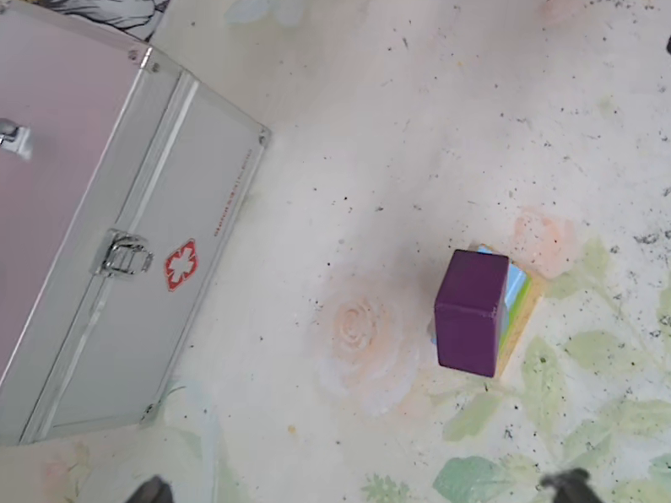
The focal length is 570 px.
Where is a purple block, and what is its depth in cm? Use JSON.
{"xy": [477, 275], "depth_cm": 29.6}
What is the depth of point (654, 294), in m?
0.376
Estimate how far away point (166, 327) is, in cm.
45.5
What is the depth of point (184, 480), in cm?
45.8
